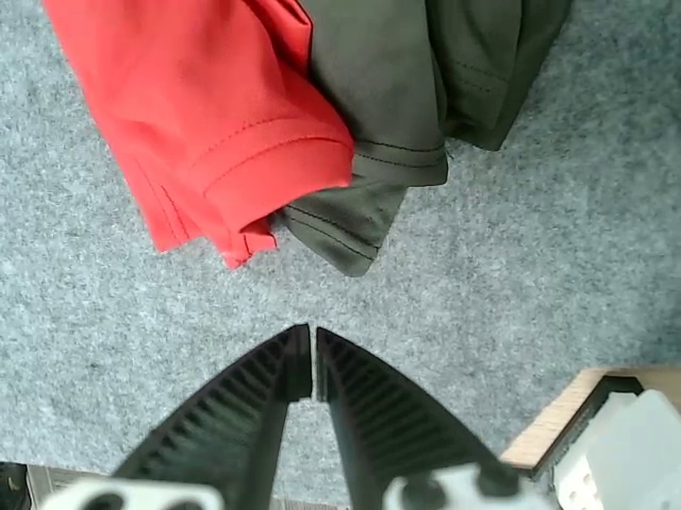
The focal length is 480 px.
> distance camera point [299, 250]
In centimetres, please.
It's roughly 23.9 cm from the lens.
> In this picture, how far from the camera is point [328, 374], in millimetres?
Depth: 119 mm.
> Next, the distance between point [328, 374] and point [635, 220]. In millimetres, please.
The distance is about 152 mm.
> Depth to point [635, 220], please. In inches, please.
The depth is 7.7 in.
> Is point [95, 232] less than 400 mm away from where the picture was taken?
Yep
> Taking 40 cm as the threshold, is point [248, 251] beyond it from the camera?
Nope
